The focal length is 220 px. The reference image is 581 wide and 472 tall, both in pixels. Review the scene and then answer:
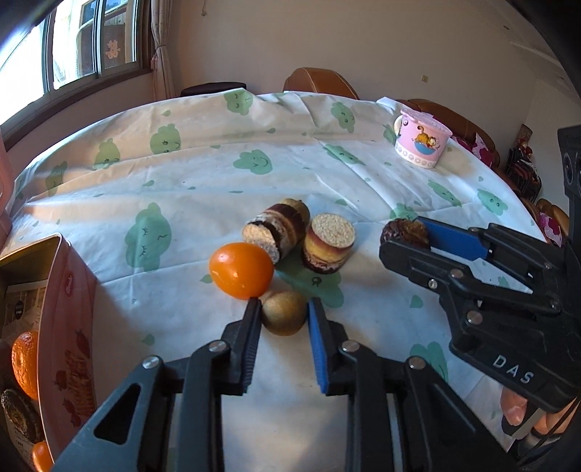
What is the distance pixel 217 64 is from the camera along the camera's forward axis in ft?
5.238

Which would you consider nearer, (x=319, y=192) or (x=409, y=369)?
(x=409, y=369)

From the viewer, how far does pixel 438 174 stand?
0.314 m

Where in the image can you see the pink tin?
[67, 327]

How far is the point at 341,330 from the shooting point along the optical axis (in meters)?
0.092

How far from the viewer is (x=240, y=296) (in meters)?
0.121

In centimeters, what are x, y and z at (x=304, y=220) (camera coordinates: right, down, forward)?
(1.4, -1.9, 15.0)

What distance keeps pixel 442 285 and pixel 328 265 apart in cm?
7.7

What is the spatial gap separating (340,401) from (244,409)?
51mm

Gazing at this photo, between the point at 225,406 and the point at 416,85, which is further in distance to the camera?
the point at 416,85

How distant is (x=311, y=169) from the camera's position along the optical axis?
0.243 metres

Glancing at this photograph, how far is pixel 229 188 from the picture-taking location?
0.204 m

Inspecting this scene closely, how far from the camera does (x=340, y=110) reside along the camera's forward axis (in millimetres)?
321

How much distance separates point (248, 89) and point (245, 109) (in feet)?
7.141

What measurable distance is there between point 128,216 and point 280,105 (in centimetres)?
26.1

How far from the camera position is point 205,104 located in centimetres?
26.0

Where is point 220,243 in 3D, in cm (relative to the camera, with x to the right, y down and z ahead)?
(-4.7, -0.4, 16.1)

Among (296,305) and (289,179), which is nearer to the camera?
(296,305)
